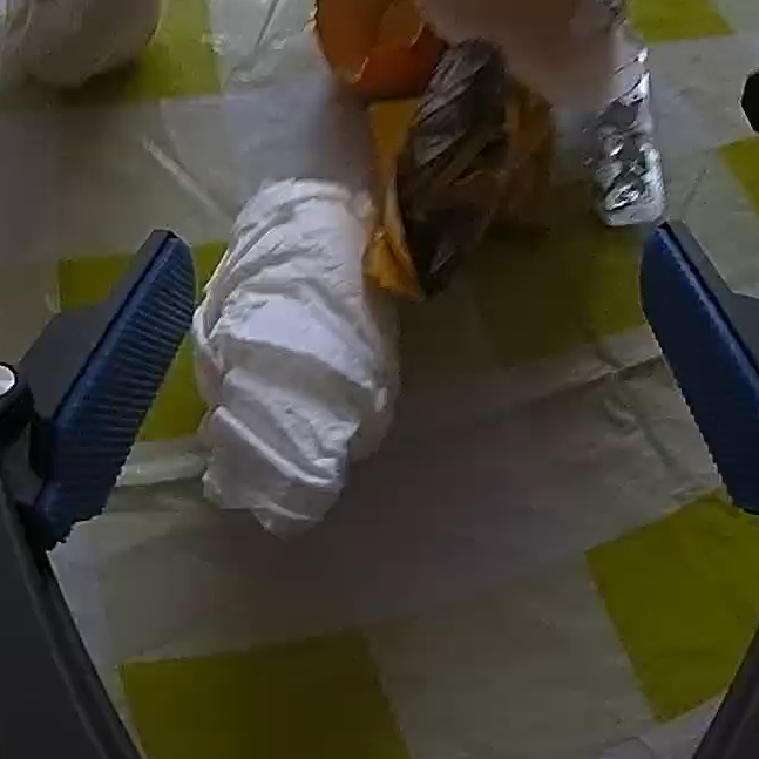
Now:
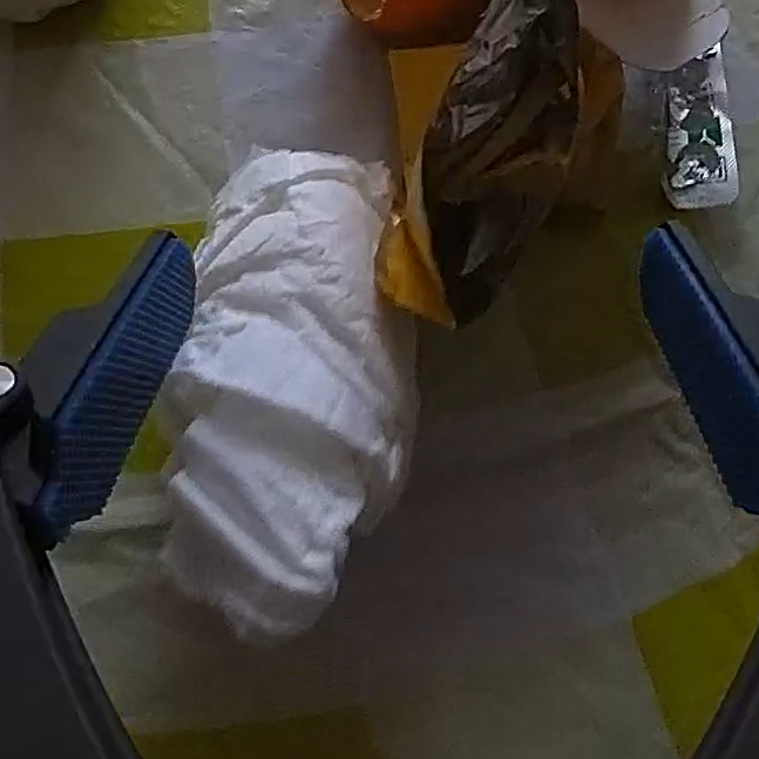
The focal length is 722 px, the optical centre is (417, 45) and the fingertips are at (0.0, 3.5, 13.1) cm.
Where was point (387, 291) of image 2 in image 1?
[373, 276]
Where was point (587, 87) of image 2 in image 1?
[521, 123]
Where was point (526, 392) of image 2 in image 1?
[485, 369]
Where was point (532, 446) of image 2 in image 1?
[493, 410]
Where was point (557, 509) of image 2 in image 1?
[510, 463]
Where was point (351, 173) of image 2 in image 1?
[342, 196]
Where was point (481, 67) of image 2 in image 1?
[437, 107]
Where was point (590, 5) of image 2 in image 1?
[525, 62]
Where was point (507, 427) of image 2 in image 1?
[473, 395]
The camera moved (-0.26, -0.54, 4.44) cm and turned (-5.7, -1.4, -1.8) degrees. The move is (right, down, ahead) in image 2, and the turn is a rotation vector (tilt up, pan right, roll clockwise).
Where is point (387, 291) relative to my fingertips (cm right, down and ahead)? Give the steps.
Match in image 1: (373, 276)
Lens distortion: small
With the camera's turn undone = (373, 276) rotated by (5.7, 1.4, 1.8) degrees = (386, 198)
Shift in y = 198 - 291 = -93 px
Pixels from centre = 198 - 45 = 153 px
Depth = (focal length * move down - pixels from centre * move ahead) / shift = (722 * (-0.54) - 153 * 4.44) / (-93) = (-389.88 - 679.32) / (-93) = -1069.2 / (-93) = 11.5 cm
Right of the camera: about -0.5 cm
Down from the camera: about 4.1 cm
From the fingertips = (right, down, depth) - fingertips = (-0.5, 4.1, 11.5) - (0.0, 3.5, 13.1) = (-0.5, 0.6, -1.6) cm
Would closing now pinch that exact spot? yes
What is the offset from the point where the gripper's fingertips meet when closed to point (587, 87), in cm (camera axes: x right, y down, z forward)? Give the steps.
Match in image 1: (521, 123)
Lens distortion: small
With the camera's turn undone = (521, 123) rotated by (5.7, 1.4, 1.8) degrees = (537, 55)
Shift in x = 537 - 587 = -50 px
Pixels from centre = 537 - 417 = 120 px
Depth = (focal length * move right - pixels from centre * move ahead) / shift = (722 * (-0.26) - 120 * 4.44) / (-50) = (-187.72 - 532.8) / (-50) = -720.52 / (-50) = 14.4 cm
Right of the camera = (x - centre x) * depth / focal length = (587 - 417) * 14.4 / 722 = 3.4 cm
Down from the camera = (y - centre y) * depth / focal length = (87 - 45) * 14.4 / 722 = 0.8 cm
From the fingertips = (right, down, depth) - fingertips = (3.4, 0.8, 14.4) - (0.0, 3.5, 13.1) = (3.4, -2.7, 1.3) cm
Would closing now pinch that exact spot? no
